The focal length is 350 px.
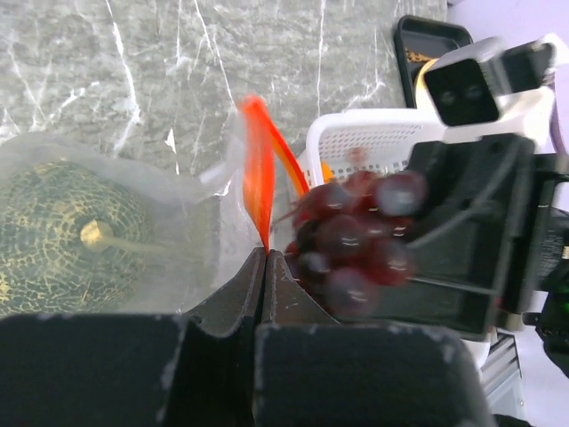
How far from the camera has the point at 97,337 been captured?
0.106 feet

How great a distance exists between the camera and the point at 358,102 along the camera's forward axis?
0.53 m

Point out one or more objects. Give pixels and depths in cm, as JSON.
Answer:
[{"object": "dark green round fruit", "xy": [67, 233], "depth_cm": 30.8}]

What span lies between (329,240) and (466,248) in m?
0.08

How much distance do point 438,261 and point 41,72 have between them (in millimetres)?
356

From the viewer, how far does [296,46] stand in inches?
18.55

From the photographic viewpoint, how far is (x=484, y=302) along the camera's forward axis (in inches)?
6.42

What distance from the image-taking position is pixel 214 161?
392 millimetres

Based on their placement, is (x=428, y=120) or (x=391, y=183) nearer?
(x=391, y=183)

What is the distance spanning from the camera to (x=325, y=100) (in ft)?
1.62

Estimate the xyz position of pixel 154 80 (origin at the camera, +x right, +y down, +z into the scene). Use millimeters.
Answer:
(-135, -142, 362)

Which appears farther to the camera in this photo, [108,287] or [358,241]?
[108,287]

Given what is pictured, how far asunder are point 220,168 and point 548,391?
31.40 inches

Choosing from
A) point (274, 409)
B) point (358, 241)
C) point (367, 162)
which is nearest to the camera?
point (274, 409)

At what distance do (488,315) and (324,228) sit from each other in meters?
0.09

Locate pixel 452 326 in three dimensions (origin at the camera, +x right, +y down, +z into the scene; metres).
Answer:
(0.082, 0.054, 0.168)

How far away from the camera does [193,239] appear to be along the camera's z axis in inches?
14.61

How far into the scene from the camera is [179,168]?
0.37 metres
